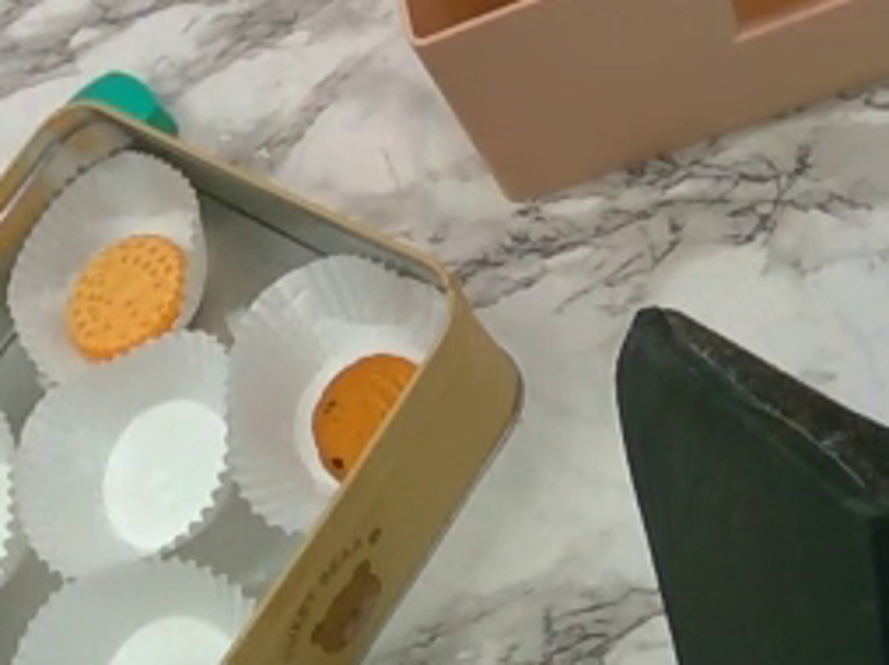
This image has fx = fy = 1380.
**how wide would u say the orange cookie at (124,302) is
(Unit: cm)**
4.8 centimetres.

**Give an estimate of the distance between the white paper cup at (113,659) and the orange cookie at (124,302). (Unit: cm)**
11.6 centimetres.

